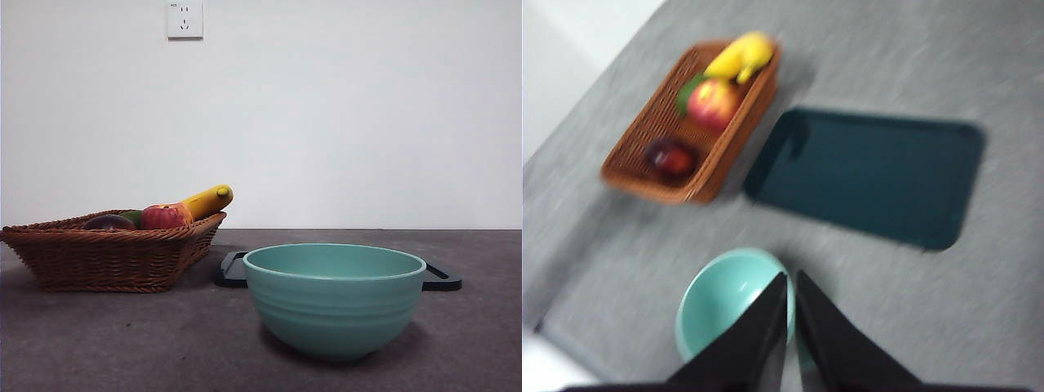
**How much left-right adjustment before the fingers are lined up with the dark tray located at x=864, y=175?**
right by 8.8 cm

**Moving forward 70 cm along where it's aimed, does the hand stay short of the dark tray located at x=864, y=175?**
no

